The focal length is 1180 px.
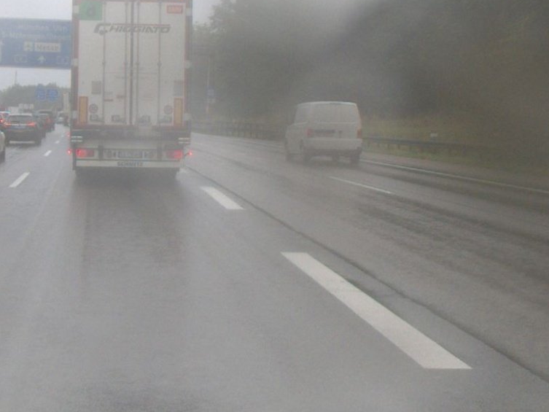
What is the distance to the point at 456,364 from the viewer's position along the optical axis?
299 inches

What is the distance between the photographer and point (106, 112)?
2484 centimetres

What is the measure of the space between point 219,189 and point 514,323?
1627 cm

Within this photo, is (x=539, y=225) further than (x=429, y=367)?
Yes

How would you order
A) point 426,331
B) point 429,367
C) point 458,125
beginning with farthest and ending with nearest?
1. point 458,125
2. point 426,331
3. point 429,367

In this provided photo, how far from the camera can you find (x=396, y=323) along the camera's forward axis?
900 centimetres

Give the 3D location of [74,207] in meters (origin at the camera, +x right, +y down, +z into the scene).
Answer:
(-4.24, 0.04, 24.83)

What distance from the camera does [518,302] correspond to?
10.3 meters

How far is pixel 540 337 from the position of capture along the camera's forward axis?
340 inches

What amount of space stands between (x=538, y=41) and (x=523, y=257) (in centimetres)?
4866

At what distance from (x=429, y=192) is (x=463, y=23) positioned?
162ft

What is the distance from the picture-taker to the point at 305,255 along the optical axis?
13.1m

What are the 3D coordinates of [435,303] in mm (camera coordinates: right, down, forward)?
(1315, 757, 10029)

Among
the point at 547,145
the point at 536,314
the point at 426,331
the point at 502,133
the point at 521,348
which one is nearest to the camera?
the point at 521,348

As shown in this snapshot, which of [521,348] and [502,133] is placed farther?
[502,133]

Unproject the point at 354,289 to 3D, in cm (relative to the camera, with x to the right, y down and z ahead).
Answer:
(70, 69, 1068)

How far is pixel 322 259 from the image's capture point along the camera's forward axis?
1287 cm

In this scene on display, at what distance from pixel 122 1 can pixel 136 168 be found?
135 inches

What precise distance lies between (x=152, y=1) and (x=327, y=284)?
593 inches

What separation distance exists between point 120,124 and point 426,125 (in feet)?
135

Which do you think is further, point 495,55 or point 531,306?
point 495,55

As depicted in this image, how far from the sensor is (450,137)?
180 feet

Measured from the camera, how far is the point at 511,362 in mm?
7765
